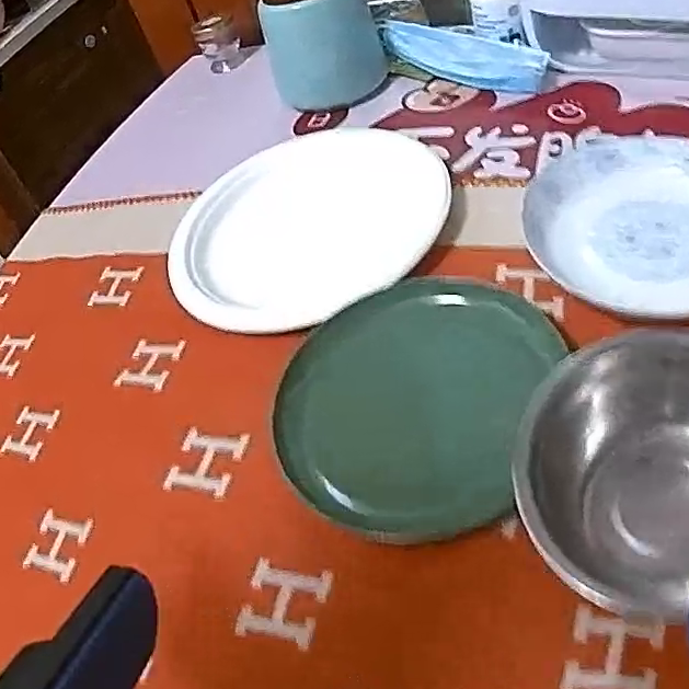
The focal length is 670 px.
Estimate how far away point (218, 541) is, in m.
0.370
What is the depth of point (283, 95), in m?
0.635
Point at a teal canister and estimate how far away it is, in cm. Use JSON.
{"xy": [318, 38], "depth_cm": 56.5}
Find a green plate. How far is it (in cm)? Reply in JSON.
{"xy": [416, 411], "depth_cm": 39.4}
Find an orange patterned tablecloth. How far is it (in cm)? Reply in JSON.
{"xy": [312, 668], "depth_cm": 31.6}
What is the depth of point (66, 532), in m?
0.392
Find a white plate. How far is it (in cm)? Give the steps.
Position in the image: (312, 230)
Opposite edges: (175, 299), (442, 156)
Span in pixels = sqrt((442 - 175)**2 + (299 - 156)**2) = 303 px
True span ~ 23.5 cm
Depth = focal length * true span / span in pixels = 670 * 23.5 / 303 = 52.0 cm
